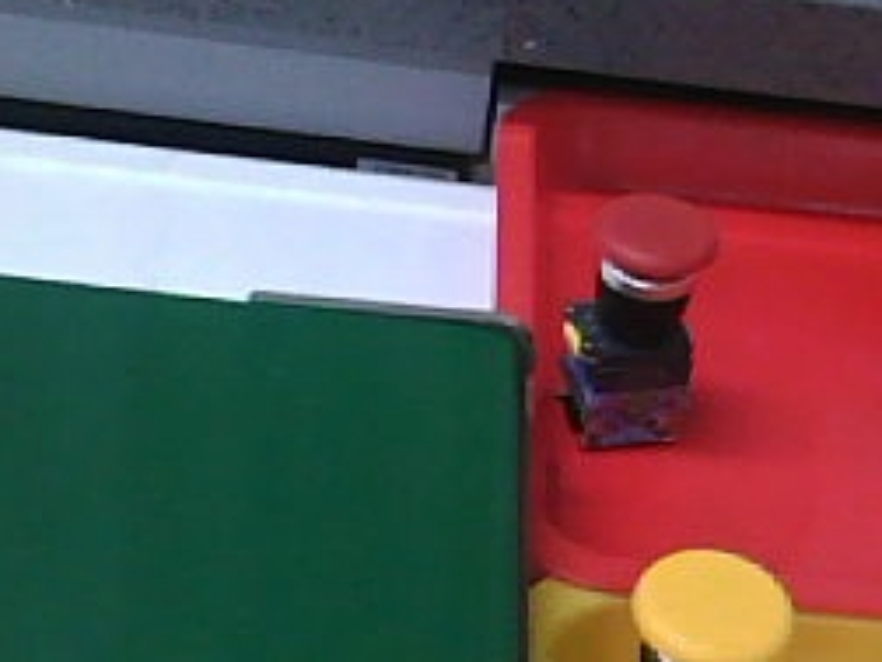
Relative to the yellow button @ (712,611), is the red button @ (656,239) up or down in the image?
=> up
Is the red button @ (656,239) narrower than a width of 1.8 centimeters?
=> No.
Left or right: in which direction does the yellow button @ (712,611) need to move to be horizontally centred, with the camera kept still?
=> left
